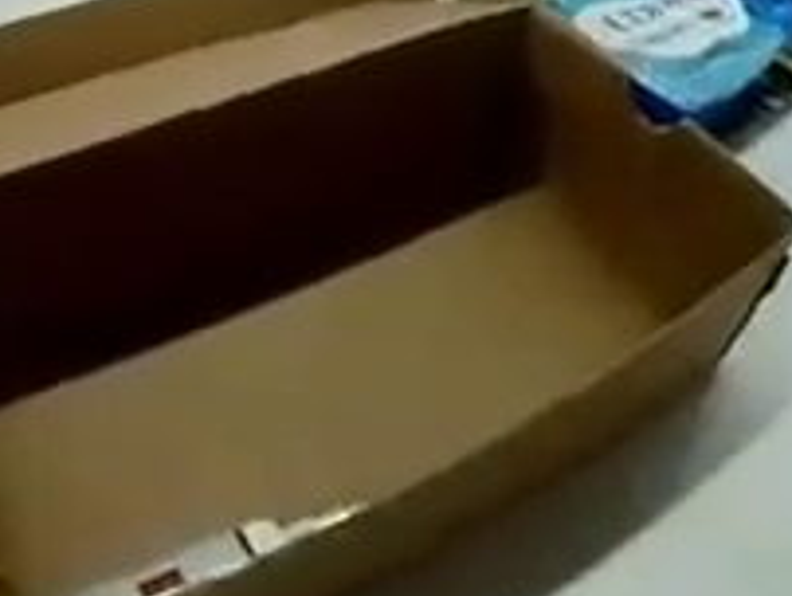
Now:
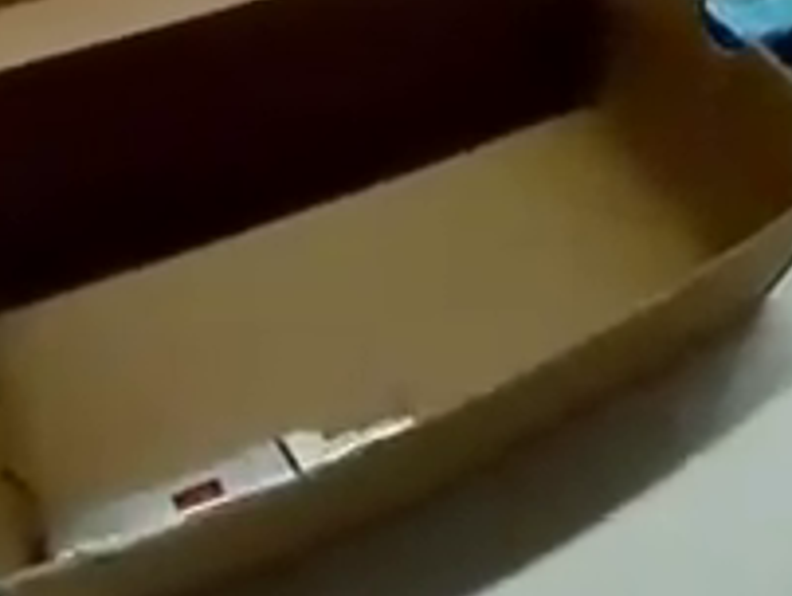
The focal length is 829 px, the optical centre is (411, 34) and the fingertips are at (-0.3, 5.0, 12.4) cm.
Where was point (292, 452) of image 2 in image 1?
[249, 540]
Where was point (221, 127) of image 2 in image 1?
[171, 231]
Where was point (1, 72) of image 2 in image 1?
out of view
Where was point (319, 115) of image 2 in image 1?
[266, 214]
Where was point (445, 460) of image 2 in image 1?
[388, 546]
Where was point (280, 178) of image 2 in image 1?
[235, 273]
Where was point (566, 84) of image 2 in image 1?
[509, 167]
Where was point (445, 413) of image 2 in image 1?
[397, 494]
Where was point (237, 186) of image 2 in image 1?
[193, 283]
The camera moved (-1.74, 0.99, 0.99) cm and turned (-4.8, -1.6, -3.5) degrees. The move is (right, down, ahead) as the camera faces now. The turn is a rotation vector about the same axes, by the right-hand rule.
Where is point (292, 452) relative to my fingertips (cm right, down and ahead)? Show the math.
Match in image 1: (249, 540)
Lens distortion: too large to triangulate
Depth ~ 21.7 cm
Right of the camera ~ -3.4 cm
Down from the camera ~ 12.1 cm
Offset = (right, down, depth) - fingertips = (-3.4, 12.1, 21.7) - (-0.3, 5.0, 12.4) = (-3.1, 7.1, 9.3) cm
Would the fingertips close on that exact spot? no
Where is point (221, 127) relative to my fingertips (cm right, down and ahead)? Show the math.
Match in image 1: (171, 231)
Lens distortion: too large to triangulate
Depth ~ 29.6 cm
Right of the camera = (x - centre x) * depth / focal length = (221 - 411) * 29.6 / 829 = -6.8 cm
Down from the camera = (y - centre y) * depth / focal length = (127 - 34) * 29.6 / 829 = 3.3 cm
Offset = (right, down, depth) - fingertips = (-6.8, 3.3, 29.6) - (-0.3, 5.0, 12.4) = (-6.5, -1.7, 17.2) cm
Would the fingertips close on that exact spot? no
